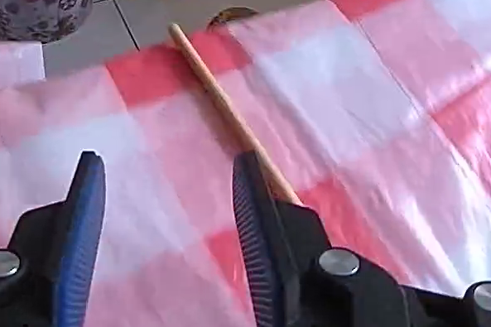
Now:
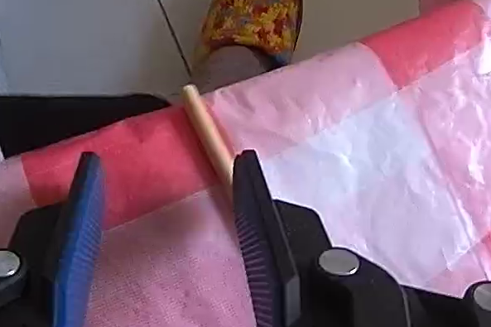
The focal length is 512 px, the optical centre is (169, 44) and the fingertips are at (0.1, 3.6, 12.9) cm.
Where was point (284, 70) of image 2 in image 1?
[262, 18]
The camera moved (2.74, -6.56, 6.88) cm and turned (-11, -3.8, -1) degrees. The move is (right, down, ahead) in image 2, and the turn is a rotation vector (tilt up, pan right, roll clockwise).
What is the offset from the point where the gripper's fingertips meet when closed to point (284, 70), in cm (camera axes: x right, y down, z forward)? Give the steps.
Match in image 1: (262, 18)
Lens distortion: small
Without the rotation = (262, 18) rotated by (11, 3.8, 1) degrees = (302, -82)
Parallax in y = -82 − 70 = -152 px
Pixels from centre = -82 − 44 = -126 px
Depth = (focal length × move down − pixels from centre × move ahead) ÷ parallax = (512 × (-6.56) − (-126) × 6.88) ÷ (-152) = (-3358.72 − (-866.88)) ÷ (-152) = -2491.84 ÷ (-152) = 16.4 cm
Right of the camera = (x − centre x) × depth ÷ focal length = (284 − 169) × 16.4 ÷ 512 = 3.7 cm
Down from the camera = (y − centre y) × depth ÷ focal length = (70 − 44) × 16.4 ÷ 512 = 0.8 cm
From the fingertips = (right, down, depth) − fingertips = (3.7, 0.8, 16.4) − (0.1, 3.6, 12.9) = (3.6, -2.8, 3.5) cm
Would the fingertips close on that exact spot? no
